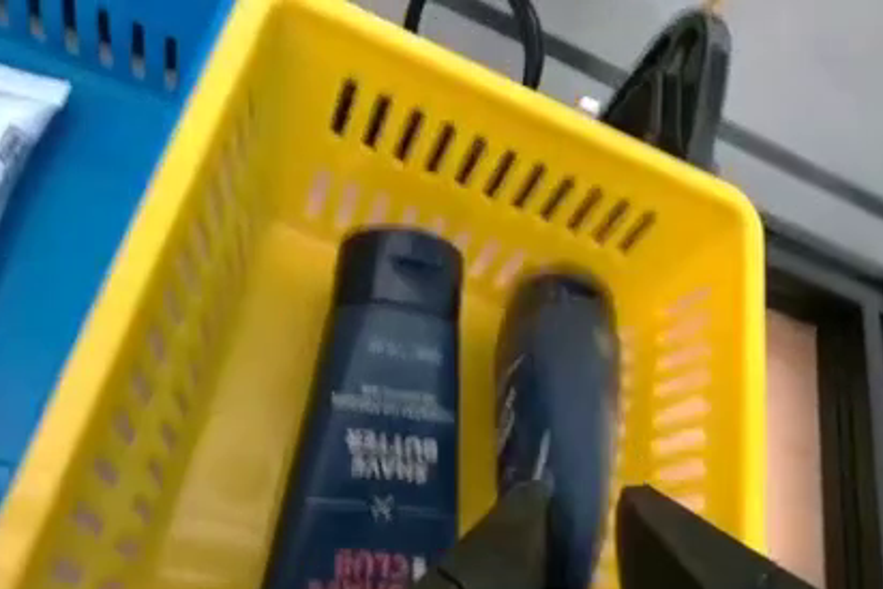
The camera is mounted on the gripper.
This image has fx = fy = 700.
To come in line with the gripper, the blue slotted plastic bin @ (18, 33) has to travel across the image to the right.
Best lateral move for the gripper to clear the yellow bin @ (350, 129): right.
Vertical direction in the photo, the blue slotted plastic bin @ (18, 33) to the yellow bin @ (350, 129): down.
